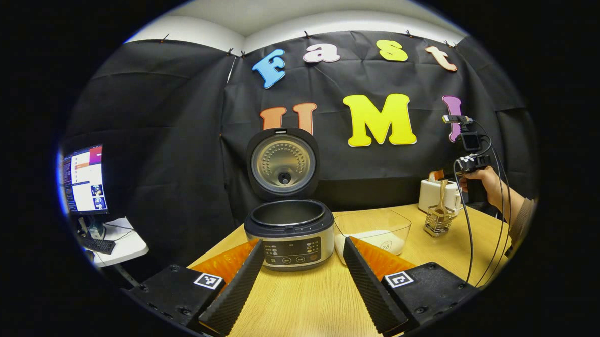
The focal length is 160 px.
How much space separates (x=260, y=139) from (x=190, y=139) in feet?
1.981

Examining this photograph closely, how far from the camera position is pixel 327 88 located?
0.723 m

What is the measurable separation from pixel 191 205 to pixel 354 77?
45.71 inches

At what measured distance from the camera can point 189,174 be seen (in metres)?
0.724

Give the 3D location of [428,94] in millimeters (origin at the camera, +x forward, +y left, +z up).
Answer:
(513, -627, 429)

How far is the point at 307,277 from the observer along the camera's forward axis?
0.892 feet

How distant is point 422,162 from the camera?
0.587 m

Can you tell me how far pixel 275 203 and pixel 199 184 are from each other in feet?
1.918

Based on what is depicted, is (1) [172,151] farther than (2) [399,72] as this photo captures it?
Yes

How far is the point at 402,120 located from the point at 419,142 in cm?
13.5

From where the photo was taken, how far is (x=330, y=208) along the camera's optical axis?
78.3 cm

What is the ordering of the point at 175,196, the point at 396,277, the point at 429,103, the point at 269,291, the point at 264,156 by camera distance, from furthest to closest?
the point at 175,196 > the point at 429,103 > the point at 264,156 > the point at 269,291 > the point at 396,277

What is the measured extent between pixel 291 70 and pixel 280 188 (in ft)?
2.664

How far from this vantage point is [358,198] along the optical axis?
733mm

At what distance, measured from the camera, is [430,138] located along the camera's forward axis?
54.6cm

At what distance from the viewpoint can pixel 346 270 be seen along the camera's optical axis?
28.1 centimetres

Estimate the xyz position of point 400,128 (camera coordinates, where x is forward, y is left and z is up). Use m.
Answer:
(0.603, -0.459, 0.217)

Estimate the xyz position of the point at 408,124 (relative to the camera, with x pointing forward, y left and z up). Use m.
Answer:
(0.584, -0.495, 0.237)

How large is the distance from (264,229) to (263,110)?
778 mm

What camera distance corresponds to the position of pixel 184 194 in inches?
27.14

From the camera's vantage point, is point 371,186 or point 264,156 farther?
point 371,186

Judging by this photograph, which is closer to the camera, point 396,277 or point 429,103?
point 396,277

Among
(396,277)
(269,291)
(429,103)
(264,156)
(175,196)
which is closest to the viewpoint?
(396,277)
